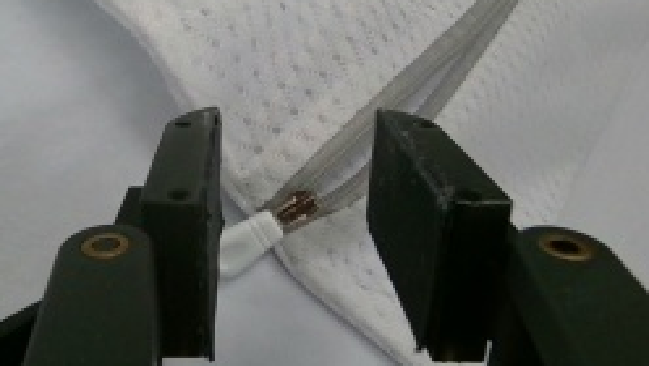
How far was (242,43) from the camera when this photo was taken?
0.515 ft

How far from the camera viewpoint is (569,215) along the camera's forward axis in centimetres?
22.0

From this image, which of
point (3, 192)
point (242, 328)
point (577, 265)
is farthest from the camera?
point (242, 328)

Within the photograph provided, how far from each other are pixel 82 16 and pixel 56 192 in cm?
4.8

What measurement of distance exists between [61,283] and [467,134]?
16.4cm

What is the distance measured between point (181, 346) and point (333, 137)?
0.10 metres

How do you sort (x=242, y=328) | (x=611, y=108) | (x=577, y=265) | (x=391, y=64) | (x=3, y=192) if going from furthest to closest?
(x=611, y=108), (x=391, y=64), (x=242, y=328), (x=3, y=192), (x=577, y=265)

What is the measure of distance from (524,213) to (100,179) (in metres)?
0.14

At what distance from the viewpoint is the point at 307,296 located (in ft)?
0.49

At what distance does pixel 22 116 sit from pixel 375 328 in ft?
0.34

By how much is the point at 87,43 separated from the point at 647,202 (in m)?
0.22

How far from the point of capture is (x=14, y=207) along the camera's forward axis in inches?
4.52

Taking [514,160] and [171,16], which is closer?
[171,16]

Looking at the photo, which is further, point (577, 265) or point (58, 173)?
point (58, 173)

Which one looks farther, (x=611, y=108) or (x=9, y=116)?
(x=611, y=108)

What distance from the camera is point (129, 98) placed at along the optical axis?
136 mm

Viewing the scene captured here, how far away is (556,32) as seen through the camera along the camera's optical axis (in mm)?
249

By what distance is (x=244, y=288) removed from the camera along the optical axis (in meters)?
0.14

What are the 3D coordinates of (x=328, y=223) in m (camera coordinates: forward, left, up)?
(0.158, -0.001, -0.011)

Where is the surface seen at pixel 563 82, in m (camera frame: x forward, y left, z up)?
(0.240, -0.094, 0.041)

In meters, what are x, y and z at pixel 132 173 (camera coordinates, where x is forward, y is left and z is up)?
(0.133, 0.047, 0.002)

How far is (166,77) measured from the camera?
14.3 centimetres

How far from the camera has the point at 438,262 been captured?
0.264ft
